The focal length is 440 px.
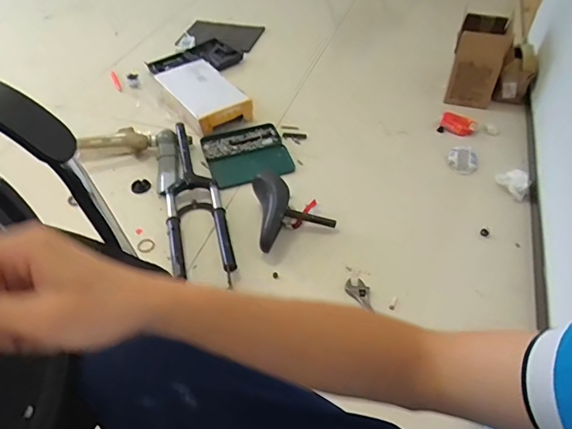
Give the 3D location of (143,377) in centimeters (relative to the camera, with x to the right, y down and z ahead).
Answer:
(-11.9, 13.7, 37.0)

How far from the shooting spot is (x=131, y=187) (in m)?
1.298

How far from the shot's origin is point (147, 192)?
1.284 meters

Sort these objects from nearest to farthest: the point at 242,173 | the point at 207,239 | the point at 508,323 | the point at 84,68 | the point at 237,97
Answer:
the point at 508,323, the point at 207,239, the point at 242,173, the point at 237,97, the point at 84,68

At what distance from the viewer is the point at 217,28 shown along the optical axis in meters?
1.892

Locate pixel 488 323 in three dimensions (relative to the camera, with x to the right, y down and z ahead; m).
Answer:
(0.434, 0.233, 0.948)

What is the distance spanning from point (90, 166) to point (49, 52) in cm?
78.8

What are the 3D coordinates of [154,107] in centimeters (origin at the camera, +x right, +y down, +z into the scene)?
(-47.2, -38.2, 158.0)

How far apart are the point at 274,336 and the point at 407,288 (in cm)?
73.4

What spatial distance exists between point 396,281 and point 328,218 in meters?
0.246

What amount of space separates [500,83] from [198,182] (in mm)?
1049

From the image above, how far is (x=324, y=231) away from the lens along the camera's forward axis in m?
1.141

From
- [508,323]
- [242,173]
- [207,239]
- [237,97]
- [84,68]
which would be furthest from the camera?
[84,68]

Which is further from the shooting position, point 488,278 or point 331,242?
point 331,242

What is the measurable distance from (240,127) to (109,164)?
425 mm

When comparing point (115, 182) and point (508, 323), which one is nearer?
point (508, 323)

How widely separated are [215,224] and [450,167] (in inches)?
27.79

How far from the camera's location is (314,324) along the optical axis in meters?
0.342

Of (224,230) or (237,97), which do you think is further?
(237,97)

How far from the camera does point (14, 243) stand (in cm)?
25.2

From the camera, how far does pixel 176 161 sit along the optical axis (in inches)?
51.73

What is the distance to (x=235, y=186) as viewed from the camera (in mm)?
1260

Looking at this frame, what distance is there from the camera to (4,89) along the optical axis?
436mm
